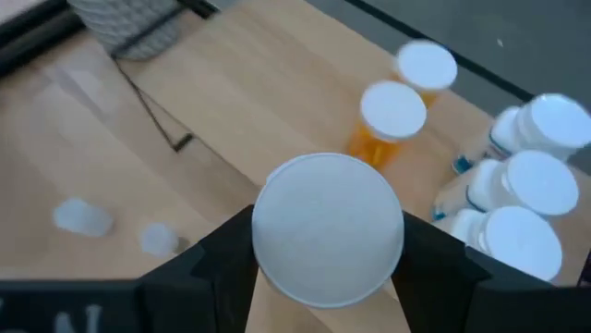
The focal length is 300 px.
fingertips → the white-capped bottle at (547, 126) ... 18 centimeters.
fingertips → the round white cap at (426, 65) ... 17 centimeters.
